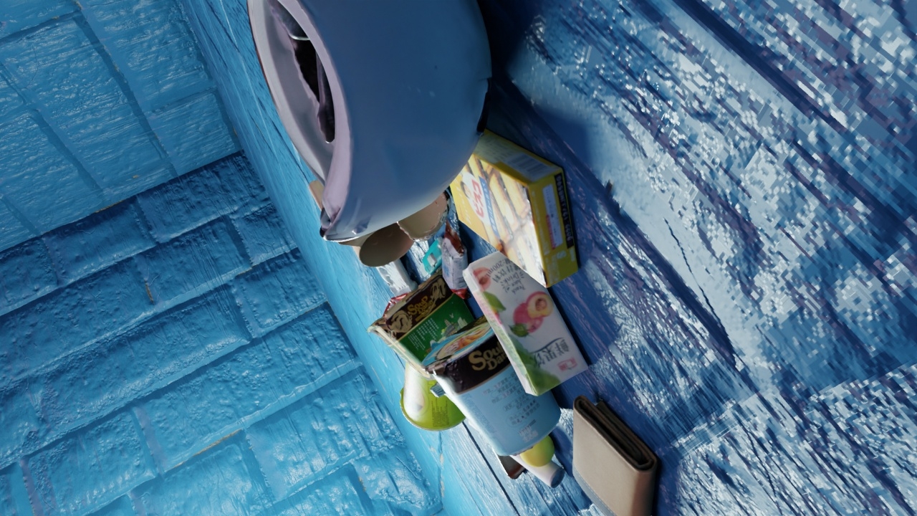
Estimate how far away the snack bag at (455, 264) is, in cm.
71.6
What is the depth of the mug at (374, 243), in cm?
86.2
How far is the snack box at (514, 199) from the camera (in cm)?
50.2
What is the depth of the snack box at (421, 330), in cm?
82.8
